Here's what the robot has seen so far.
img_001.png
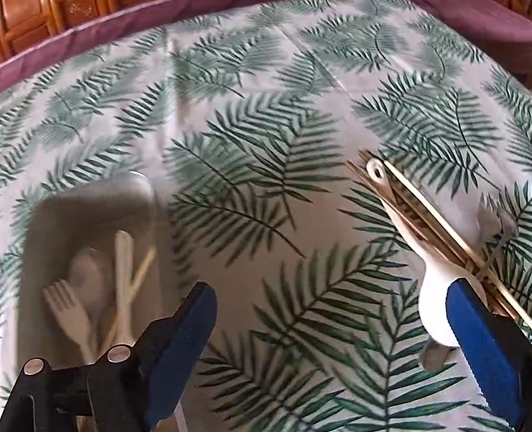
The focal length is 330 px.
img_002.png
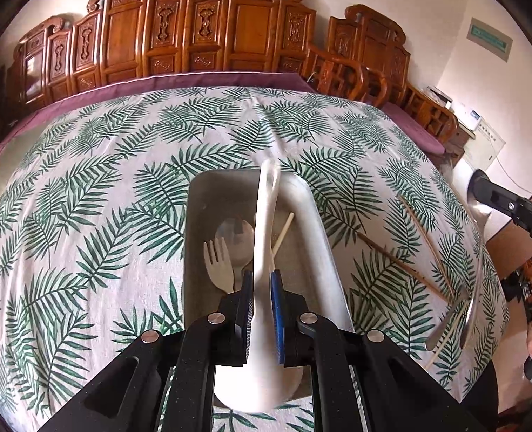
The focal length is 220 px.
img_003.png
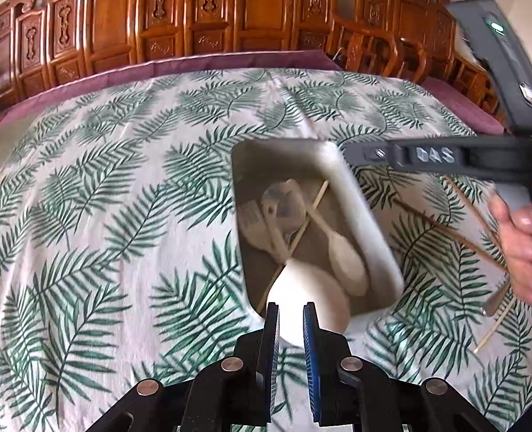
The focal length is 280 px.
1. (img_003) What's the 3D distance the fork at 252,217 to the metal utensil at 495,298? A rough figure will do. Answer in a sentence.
The estimated distance from the metal utensil at 495,298 to the fork at 252,217 is 30 cm.
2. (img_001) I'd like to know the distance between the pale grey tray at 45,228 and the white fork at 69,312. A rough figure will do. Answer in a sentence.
The pale grey tray at 45,228 and the white fork at 69,312 sit about 7 cm from each other.
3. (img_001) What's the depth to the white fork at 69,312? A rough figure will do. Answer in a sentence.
The depth at the white fork at 69,312 is 22 cm.
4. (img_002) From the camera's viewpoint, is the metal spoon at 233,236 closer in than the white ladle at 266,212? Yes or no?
No.
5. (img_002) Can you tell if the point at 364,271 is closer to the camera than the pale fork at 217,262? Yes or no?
No.
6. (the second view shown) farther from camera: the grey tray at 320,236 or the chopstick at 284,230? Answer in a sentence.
Between the grey tray at 320,236 and the chopstick at 284,230, the more distant from the lens is the chopstick.
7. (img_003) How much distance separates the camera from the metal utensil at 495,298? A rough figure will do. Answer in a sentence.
Along the camera's viewing axis, the metal utensil at 495,298 is 24 cm out.
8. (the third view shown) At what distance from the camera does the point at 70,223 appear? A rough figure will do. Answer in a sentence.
The camera sees the point at 70,223 at a depth of 27 cm.
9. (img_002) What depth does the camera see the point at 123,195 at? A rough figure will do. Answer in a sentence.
Along the camera's viewing axis, the point at 123,195 is 24 cm out.
